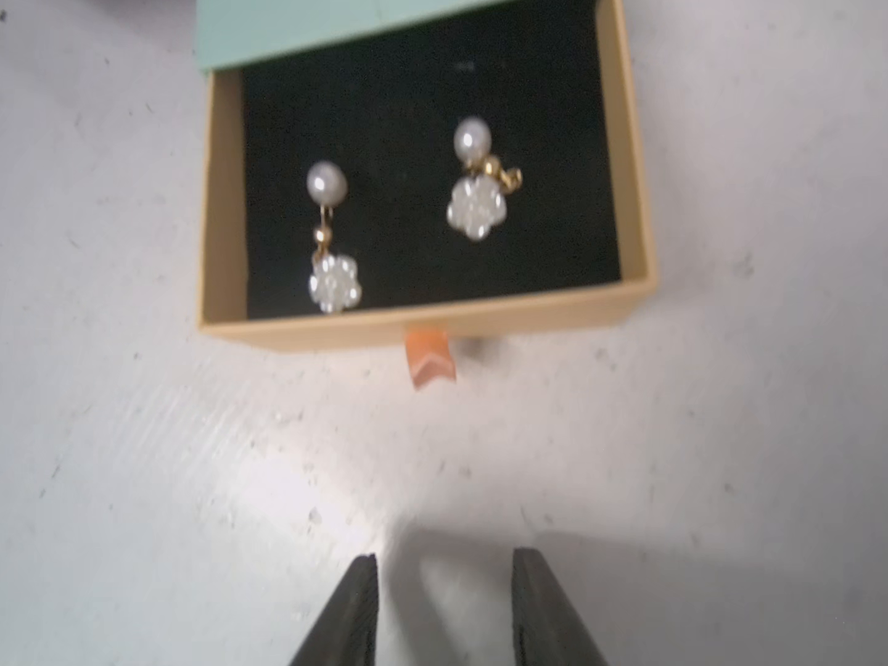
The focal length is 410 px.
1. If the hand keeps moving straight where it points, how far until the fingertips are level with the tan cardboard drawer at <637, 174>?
approx. 23mm
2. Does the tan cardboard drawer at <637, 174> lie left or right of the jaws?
right
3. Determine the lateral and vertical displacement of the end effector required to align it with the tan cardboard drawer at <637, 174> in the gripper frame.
41mm to the right and 76mm up
